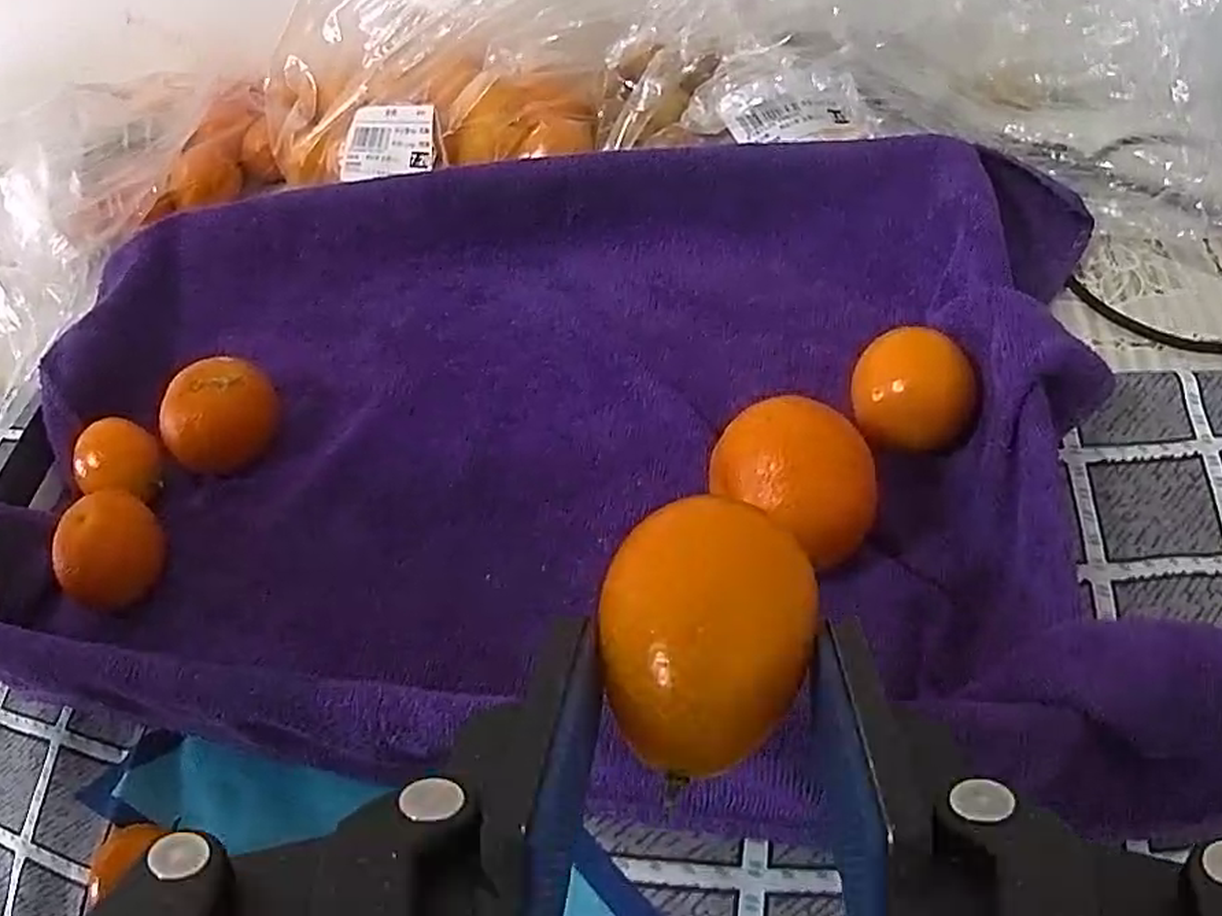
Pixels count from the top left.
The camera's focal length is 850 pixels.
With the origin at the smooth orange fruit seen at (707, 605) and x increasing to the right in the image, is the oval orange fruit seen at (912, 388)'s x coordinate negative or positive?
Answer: positive
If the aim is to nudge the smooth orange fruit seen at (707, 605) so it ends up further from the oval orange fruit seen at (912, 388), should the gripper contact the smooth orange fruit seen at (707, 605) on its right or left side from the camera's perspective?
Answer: right
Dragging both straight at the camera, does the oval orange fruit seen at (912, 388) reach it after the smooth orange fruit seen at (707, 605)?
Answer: yes
